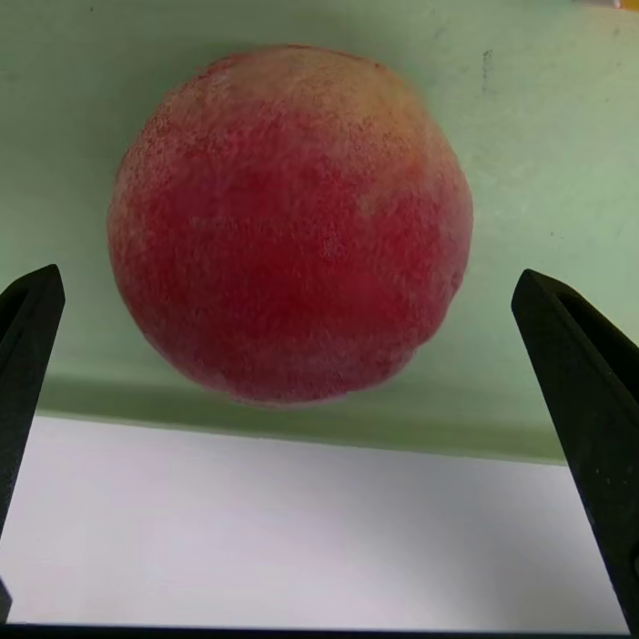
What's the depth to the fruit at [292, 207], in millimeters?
91 mm
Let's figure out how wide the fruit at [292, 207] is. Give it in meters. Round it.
0.06 m
